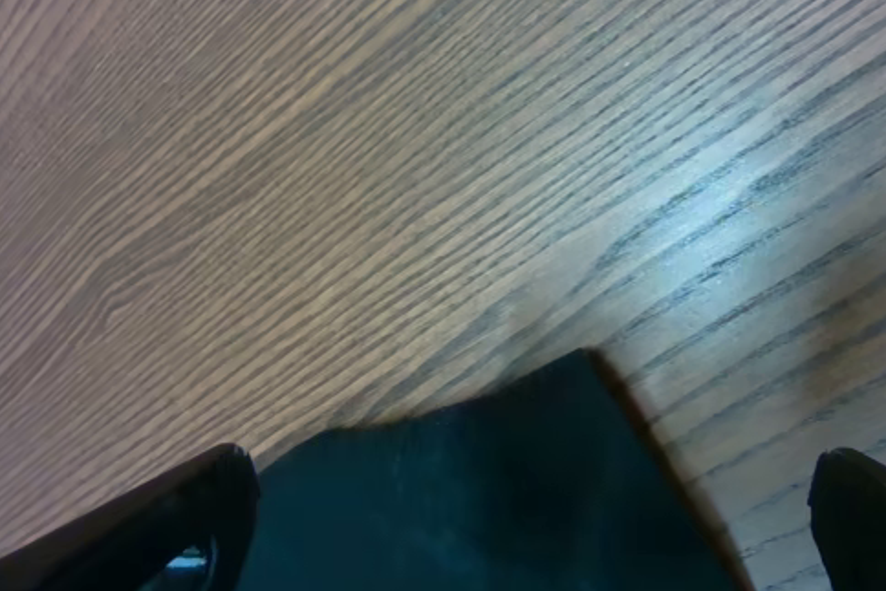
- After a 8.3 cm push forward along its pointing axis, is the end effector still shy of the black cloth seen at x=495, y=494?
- No.
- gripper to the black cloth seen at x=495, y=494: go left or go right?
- Left, no doubt.
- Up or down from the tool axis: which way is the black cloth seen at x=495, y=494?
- Shift down.
